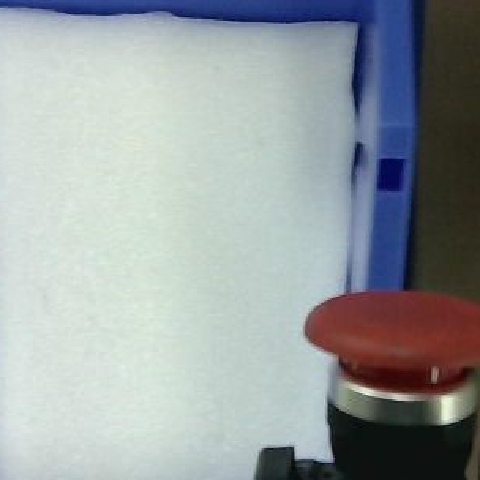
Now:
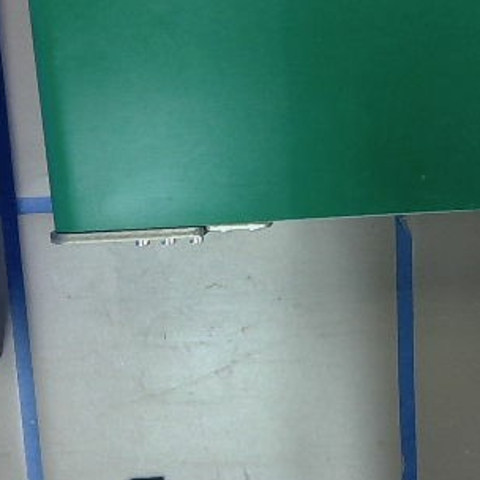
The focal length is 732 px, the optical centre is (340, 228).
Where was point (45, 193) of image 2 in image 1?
hidden
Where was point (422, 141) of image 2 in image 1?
out of view
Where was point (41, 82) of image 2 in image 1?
out of view
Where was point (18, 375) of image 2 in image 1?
out of view
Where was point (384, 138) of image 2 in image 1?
out of view
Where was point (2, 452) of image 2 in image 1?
out of view
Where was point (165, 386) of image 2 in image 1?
out of view
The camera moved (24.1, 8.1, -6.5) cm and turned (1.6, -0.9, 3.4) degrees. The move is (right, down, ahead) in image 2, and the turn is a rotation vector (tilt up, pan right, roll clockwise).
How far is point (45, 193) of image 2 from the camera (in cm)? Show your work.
Same point in image 1: hidden, so can't triangulate
Depth ≈ 44.5 cm
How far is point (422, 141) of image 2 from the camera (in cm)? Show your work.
Same point in image 1: out of view, so can't triangulate
Depth ≈ 37.4 cm
